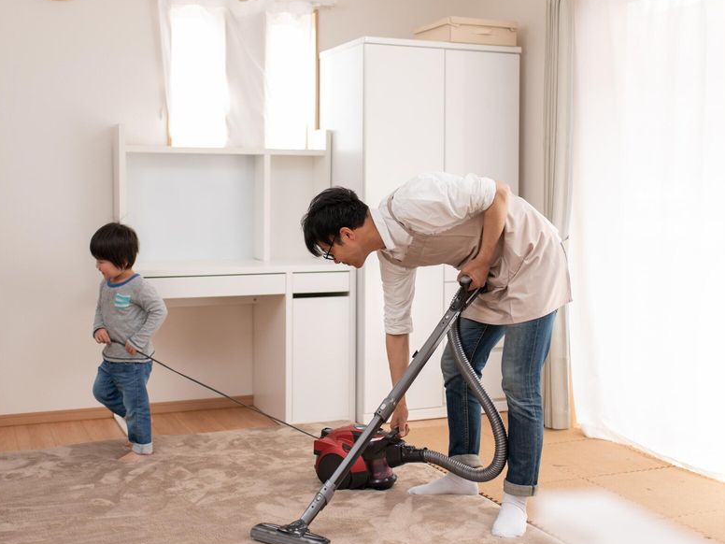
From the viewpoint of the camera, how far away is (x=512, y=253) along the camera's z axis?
8.19 ft

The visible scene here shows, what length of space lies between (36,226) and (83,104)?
0.58m

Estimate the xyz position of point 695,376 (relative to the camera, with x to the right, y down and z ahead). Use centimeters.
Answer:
(120, 38, 318)

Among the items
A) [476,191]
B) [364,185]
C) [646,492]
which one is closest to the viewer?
[476,191]

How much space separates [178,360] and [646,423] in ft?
6.88

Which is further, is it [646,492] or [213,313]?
[213,313]

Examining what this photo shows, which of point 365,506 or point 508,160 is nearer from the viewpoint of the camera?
point 365,506

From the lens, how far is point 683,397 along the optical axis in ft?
10.7

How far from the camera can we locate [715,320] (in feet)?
10.1

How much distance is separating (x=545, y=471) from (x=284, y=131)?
202cm

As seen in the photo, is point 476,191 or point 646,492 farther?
point 646,492

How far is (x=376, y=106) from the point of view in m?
3.78

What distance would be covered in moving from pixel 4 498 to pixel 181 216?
5.37 feet

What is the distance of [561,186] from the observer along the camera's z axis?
3.71 m

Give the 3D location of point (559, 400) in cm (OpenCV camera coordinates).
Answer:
(84, 55, 374)

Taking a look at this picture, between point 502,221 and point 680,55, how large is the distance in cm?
127

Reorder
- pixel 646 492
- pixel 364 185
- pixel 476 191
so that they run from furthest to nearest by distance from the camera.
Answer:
1. pixel 364 185
2. pixel 646 492
3. pixel 476 191

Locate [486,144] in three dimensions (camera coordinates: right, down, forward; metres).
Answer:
(0.56, -0.58, 3.98)

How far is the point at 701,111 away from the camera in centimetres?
311

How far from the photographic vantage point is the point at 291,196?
167 inches

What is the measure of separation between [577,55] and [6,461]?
278cm

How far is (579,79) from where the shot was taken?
145 inches

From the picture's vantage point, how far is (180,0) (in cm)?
395
